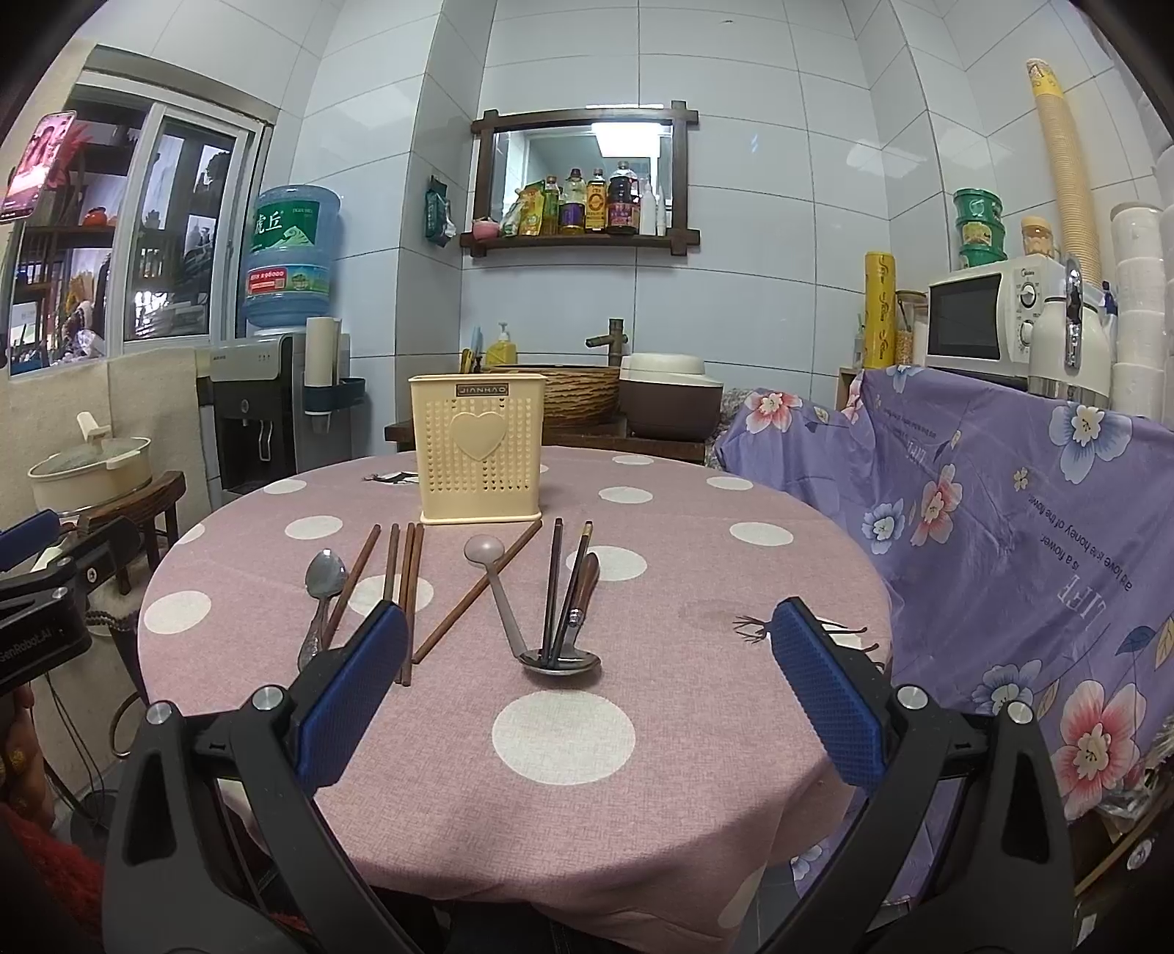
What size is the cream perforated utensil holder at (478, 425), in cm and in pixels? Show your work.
Real span ~ 15.5 cm
Edges: (477, 375), (481, 522)
Span in the image = sqrt((481 - 477)**2 + (522 - 375)**2) = 147 px
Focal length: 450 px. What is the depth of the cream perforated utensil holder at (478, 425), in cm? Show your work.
Distance = focal length * real span / span in the image = 450 * 15.5 / 147 = 47.4 cm
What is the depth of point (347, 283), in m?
1.06
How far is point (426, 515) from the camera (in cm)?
46.3
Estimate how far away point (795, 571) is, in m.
0.38
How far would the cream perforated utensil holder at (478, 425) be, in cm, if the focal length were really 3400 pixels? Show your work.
Distance = focal length * real span / span in the image = 3400 * 15.5 / 147 = 358.5 cm
